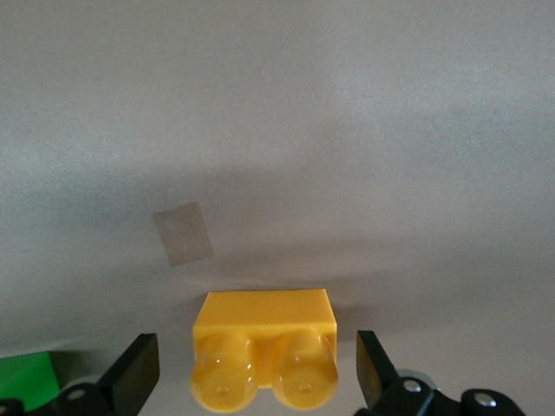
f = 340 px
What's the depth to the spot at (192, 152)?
Looks like 16.6 centimeters.
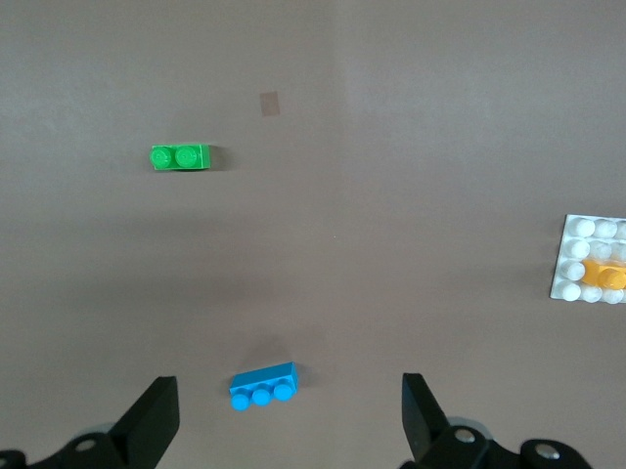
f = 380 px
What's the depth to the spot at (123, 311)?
Looks like 56.5 centimeters.
